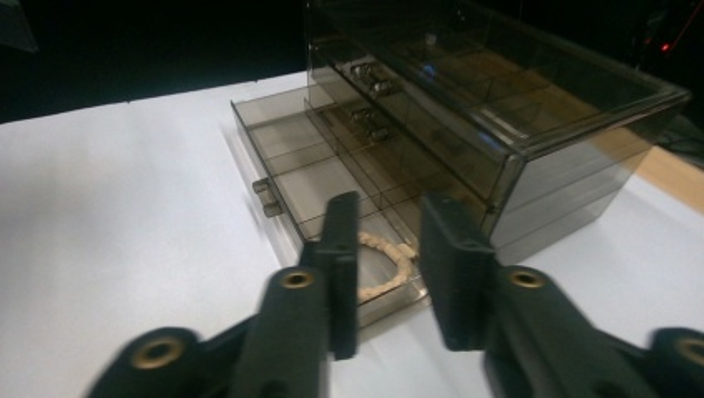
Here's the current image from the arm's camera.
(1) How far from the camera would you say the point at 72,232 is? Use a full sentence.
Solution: The point at 72,232 lies at roughly 9.5 inches from the camera.
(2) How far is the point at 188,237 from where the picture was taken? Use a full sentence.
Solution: In this image, the depth of the point at 188,237 is roughly 9.6 inches.
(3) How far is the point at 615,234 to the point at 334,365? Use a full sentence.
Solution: As the crow flies, the point at 615,234 to the point at 334,365 is 8.7 inches.
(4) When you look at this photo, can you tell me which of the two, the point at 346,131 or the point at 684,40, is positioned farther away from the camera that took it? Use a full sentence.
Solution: Given the point at 346,131 and the point at 684,40, the farther one from the lens is the point at 684,40.
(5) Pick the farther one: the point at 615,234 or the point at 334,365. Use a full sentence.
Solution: As for the point at 615,234 and the point at 334,365, the farther away is the point at 615,234.
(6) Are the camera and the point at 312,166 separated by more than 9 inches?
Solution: yes
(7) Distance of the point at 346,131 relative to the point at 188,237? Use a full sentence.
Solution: The segment joining the point at 188,237 and the point at 346,131 has a length of 5.7 inches.
